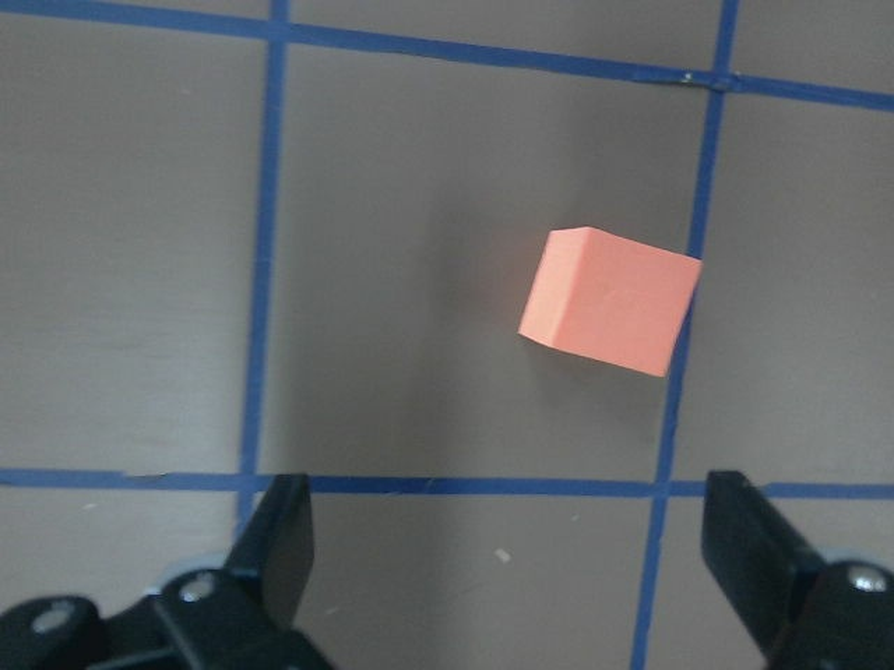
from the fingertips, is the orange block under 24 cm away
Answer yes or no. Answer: yes
